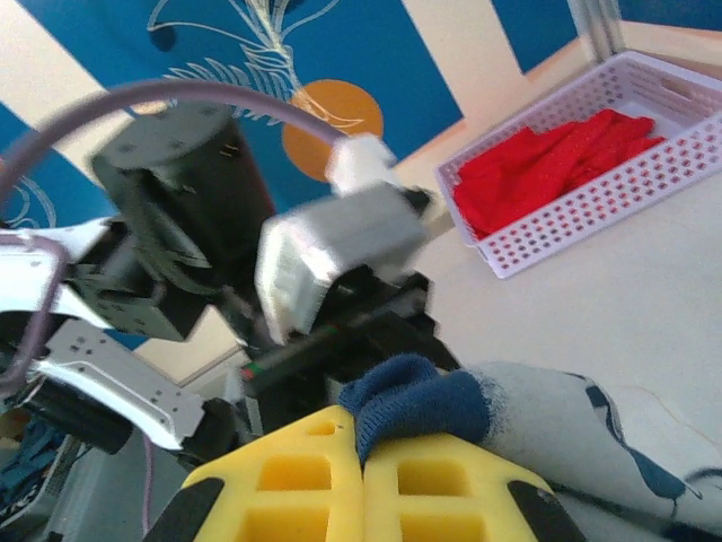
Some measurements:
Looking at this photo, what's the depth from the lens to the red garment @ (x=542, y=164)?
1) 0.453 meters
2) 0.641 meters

2) 0.641 meters

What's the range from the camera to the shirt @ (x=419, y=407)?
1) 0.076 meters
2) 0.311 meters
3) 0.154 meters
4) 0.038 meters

1) 0.076 meters

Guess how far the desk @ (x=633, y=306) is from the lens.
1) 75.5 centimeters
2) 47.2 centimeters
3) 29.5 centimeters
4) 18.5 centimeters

2) 47.2 centimeters

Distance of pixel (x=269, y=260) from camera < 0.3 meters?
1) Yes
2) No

1) Yes

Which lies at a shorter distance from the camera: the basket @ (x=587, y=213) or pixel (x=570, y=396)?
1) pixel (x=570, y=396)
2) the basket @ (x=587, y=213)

1) pixel (x=570, y=396)

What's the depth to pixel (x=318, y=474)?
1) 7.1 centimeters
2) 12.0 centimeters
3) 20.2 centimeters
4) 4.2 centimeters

1) 7.1 centimeters

